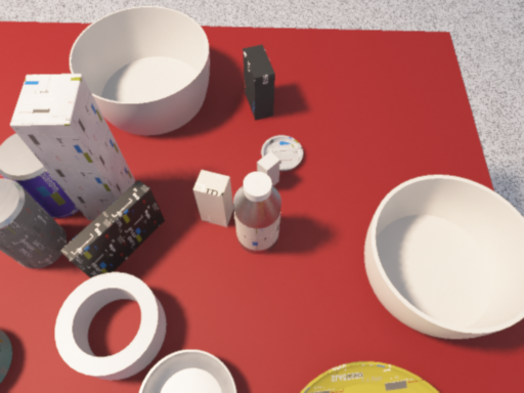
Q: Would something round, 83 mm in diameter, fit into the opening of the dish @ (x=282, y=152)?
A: No.
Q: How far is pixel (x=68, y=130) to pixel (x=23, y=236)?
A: 152 mm.
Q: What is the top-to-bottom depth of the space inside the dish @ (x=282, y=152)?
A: 8 mm.
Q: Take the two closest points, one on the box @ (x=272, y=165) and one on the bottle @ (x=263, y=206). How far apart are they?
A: 40 mm.
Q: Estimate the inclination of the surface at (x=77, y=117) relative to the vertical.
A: 1°.
